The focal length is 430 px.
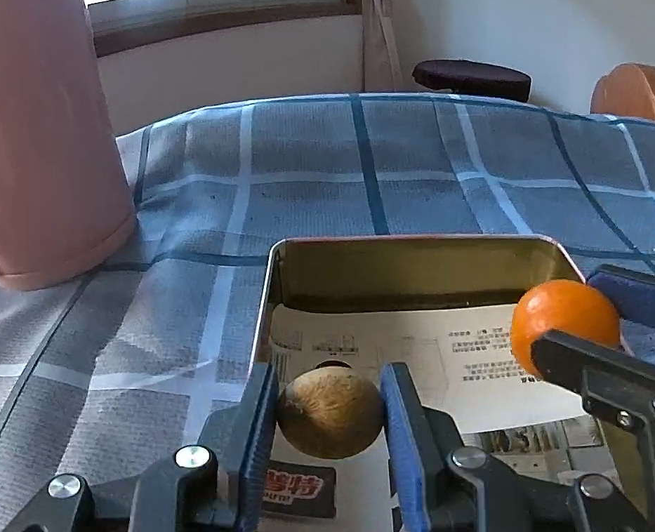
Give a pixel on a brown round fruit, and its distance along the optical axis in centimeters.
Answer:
(330, 413), 10.4 centimeters

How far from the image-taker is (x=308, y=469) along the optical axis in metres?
0.154

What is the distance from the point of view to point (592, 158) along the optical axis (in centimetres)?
37.7

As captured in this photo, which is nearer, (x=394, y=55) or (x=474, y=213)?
(x=474, y=213)

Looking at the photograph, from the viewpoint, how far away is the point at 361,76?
2.336 m

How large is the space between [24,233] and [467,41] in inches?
101.90

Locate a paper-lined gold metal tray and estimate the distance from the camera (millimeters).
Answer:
(420, 261), 219 millimeters

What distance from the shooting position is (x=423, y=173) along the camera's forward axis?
35.4 centimetres

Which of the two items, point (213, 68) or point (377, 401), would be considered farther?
point (213, 68)

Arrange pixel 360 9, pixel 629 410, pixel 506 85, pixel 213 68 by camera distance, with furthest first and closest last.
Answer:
pixel 360 9 > pixel 506 85 > pixel 213 68 > pixel 629 410

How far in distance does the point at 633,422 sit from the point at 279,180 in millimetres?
309

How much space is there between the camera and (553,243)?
201 millimetres

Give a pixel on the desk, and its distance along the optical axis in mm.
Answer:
(392, 173), 352 mm

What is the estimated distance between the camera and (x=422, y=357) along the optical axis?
20.5 centimetres

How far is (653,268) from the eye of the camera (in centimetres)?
26.0

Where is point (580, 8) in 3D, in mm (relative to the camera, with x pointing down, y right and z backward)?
(-1429, 1411, -1786)

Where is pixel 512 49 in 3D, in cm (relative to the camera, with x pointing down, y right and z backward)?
(-125.7, 107.6, -212.3)

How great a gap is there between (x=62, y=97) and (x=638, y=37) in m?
2.674

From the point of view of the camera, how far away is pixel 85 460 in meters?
0.151

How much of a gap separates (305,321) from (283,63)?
170.0cm
